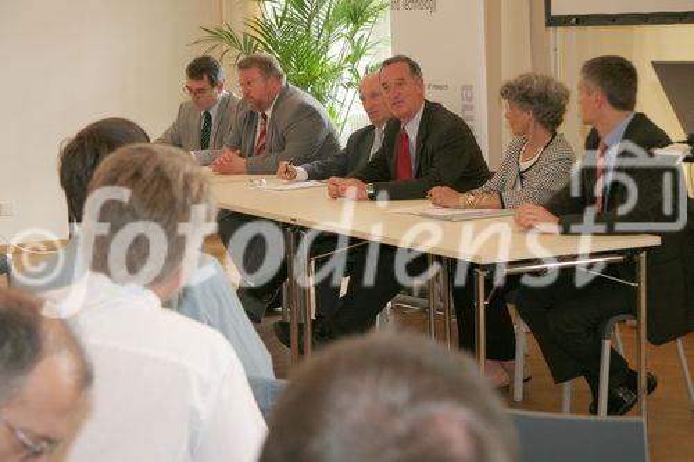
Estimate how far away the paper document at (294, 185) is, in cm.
615.6
